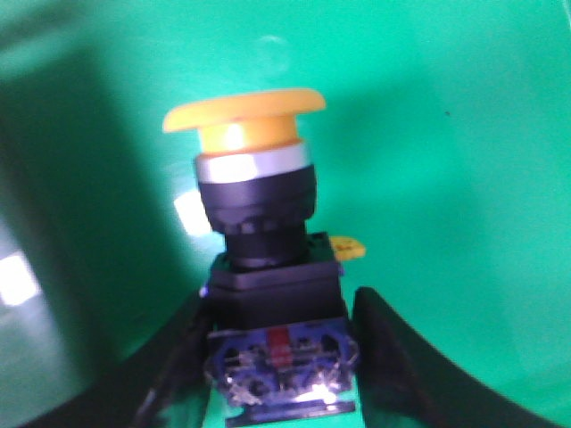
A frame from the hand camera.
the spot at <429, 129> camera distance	18.7 cm
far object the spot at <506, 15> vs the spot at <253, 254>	the spot at <506, 15>
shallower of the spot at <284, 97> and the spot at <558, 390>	the spot at <284, 97>
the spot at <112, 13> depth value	17.6 cm
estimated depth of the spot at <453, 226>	18.9 cm
